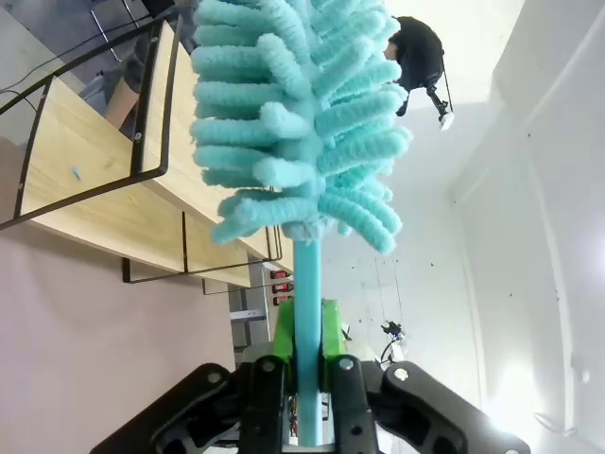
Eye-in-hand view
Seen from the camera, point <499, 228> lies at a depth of 105 in.
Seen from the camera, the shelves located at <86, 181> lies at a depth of 16 in.
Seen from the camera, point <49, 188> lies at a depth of 13 in.
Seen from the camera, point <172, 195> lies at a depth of 12 in.
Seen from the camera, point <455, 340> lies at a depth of 127 in.
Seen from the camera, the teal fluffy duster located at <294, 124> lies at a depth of 4 in.
